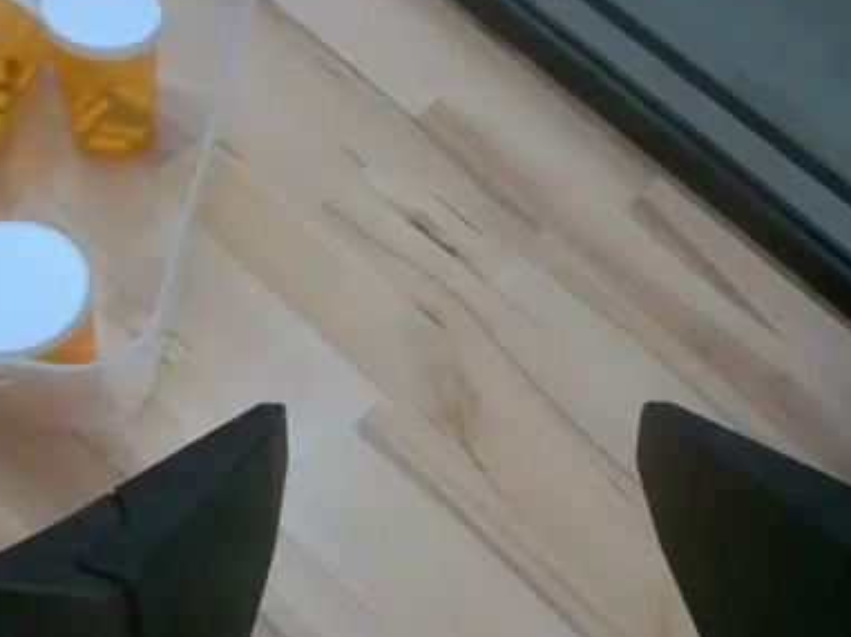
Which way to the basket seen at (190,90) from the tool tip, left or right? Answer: Hmm, left.
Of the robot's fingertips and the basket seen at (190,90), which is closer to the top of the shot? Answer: The basket seen at (190,90) is closer to the top edge than the robot's fingertips.
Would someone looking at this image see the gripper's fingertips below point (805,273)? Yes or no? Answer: Yes.
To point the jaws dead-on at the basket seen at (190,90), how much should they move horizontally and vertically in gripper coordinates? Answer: It's 113 millimeters left and 29 millimeters up.
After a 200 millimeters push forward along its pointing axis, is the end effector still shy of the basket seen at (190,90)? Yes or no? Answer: Yes.
